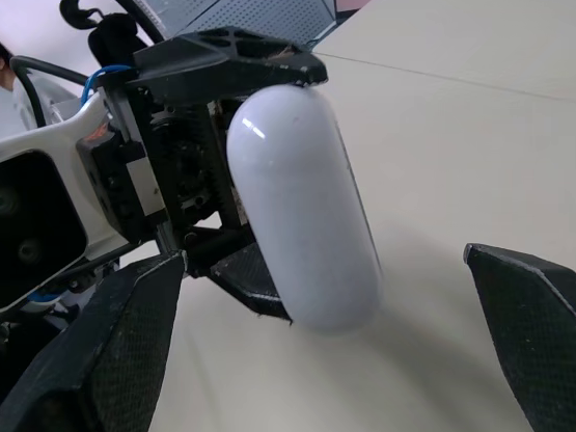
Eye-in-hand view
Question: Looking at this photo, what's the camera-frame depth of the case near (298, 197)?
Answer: 8 centimeters.

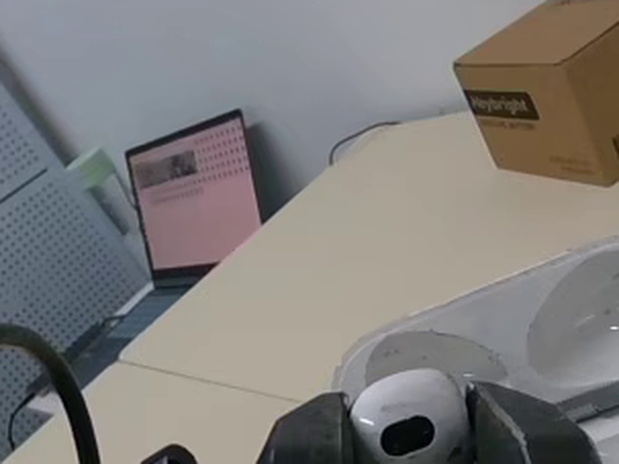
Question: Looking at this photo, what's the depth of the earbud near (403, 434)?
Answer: 9 centimeters.

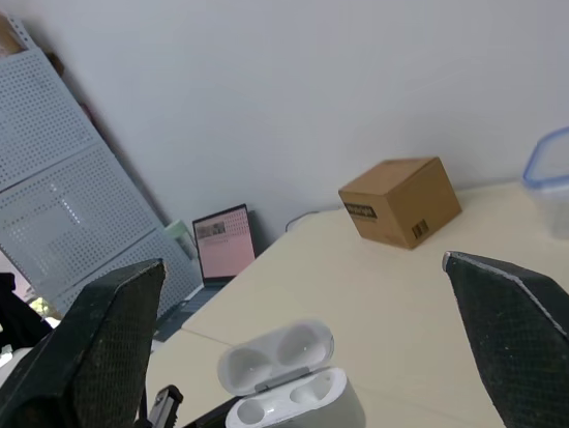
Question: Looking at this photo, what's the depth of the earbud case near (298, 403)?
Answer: 15 centimeters.

